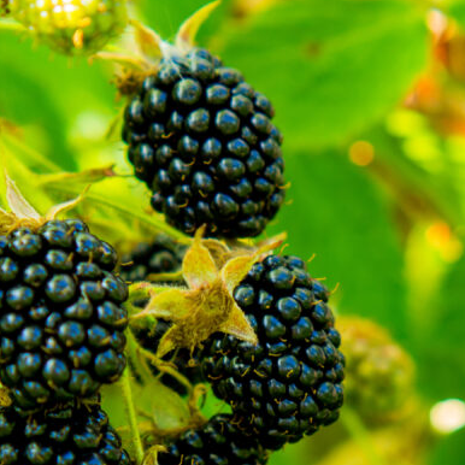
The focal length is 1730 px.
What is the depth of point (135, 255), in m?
0.217
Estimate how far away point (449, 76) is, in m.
0.367
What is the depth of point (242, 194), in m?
0.208
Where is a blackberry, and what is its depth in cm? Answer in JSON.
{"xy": [281, 355], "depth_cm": 20.1}
